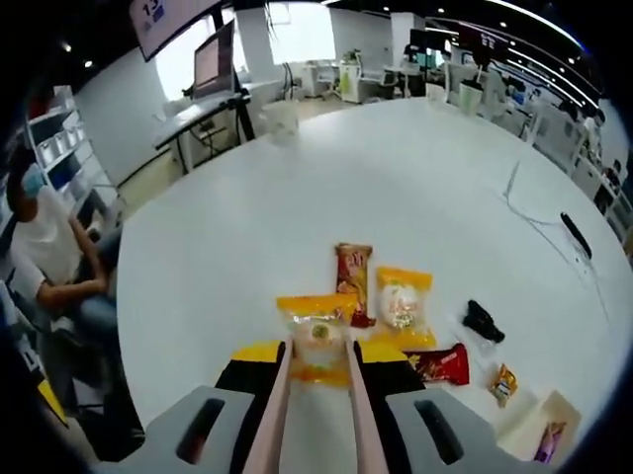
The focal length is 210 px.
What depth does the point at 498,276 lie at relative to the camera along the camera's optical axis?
166 mm

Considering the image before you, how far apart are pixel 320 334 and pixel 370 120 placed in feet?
1.66

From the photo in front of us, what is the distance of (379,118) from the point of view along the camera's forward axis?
454mm

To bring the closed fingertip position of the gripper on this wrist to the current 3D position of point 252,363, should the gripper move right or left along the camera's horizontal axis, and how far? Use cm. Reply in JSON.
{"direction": "left", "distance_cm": 4.0}

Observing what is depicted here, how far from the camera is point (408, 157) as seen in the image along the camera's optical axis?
0.32 meters

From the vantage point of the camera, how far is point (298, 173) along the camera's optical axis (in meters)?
0.31

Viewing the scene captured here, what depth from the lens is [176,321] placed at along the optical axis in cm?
17.5

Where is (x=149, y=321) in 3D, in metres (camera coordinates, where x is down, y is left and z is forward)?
(0.091, 0.202, 0.175)

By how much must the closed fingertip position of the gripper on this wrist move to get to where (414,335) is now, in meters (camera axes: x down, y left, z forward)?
(0.014, -0.061, 0.010)

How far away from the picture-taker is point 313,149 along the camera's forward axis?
0.36 m

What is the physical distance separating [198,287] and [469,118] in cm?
87.6

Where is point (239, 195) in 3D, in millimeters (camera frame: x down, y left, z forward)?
(-76, 121, 294)

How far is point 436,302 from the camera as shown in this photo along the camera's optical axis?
164mm

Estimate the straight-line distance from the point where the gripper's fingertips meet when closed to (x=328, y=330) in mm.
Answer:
14

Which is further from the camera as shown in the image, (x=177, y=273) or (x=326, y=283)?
(x=177, y=273)

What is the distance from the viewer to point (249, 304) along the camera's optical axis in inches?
7.24

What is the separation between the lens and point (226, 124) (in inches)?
97.46

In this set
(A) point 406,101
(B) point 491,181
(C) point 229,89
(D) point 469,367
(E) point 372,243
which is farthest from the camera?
(A) point 406,101

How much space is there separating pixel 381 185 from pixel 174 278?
29.7 cm

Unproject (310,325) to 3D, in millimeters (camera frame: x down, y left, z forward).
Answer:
(48, 6, 119)

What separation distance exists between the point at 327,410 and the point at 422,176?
317mm

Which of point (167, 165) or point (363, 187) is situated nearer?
point (363, 187)

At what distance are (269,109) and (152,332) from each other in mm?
422

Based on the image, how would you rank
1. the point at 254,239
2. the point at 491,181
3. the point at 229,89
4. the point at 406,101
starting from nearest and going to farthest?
the point at 254,239 → the point at 491,181 → the point at 229,89 → the point at 406,101

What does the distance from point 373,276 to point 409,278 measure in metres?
0.04

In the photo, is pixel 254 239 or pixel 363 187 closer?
pixel 254 239

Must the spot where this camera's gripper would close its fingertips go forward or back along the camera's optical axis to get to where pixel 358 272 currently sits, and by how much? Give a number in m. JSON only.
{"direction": "forward", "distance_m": 0.052}
